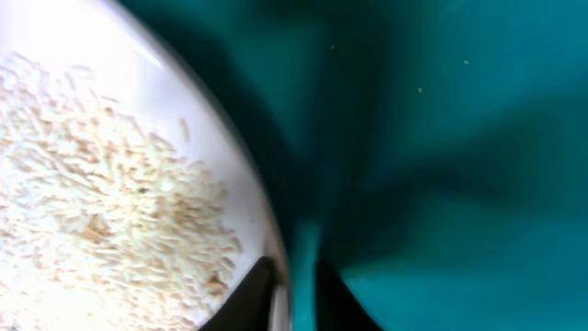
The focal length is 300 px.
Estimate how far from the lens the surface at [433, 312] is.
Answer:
approximately 9.7 cm
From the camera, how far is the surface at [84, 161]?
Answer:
approximately 8.7 cm
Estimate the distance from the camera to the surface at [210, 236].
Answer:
approximately 9.4 cm
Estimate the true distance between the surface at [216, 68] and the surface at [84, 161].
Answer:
approximately 4.9 cm
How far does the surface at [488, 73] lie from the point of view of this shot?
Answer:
approximately 6.8 cm
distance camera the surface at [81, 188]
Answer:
approximately 9.0 cm
